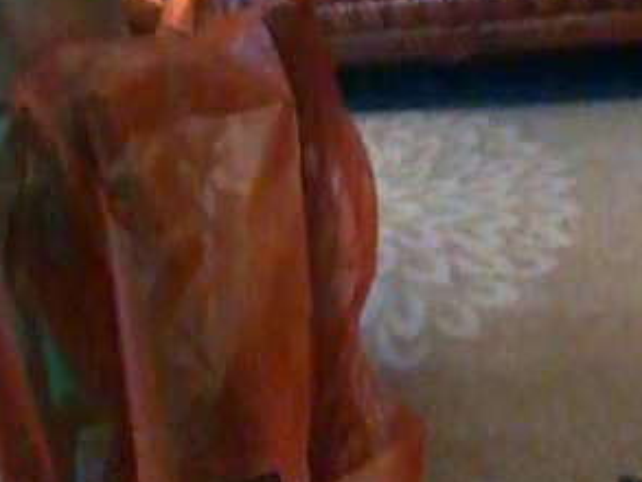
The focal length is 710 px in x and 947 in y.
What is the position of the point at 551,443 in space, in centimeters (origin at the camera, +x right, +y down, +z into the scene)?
(15.7, 10.4, 46.9)

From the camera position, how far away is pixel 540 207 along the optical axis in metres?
0.702

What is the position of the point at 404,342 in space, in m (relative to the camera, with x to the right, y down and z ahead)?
(0.070, 0.063, 0.586)

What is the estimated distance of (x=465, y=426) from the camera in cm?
50.0

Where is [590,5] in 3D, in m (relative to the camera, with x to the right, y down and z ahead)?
(0.299, -0.196, 0.763)

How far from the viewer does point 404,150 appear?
0.868 meters

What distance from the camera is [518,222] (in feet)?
2.269

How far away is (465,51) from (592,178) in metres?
0.195

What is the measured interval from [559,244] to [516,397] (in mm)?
179

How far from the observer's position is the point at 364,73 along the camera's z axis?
109.5 cm

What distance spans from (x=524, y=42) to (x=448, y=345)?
1.153 feet

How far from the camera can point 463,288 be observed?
0.629m

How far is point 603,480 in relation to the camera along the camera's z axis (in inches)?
17.05

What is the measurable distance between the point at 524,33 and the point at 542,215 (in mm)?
190

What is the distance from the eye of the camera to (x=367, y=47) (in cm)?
86.9

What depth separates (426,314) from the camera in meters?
0.611
